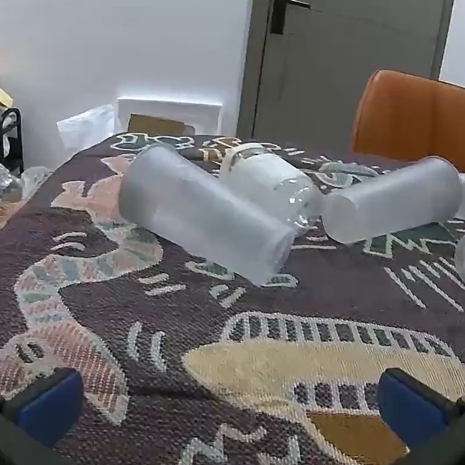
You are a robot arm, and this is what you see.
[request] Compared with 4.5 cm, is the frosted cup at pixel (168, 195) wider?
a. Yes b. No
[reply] a
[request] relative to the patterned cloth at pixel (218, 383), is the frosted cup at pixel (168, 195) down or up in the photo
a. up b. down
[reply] a
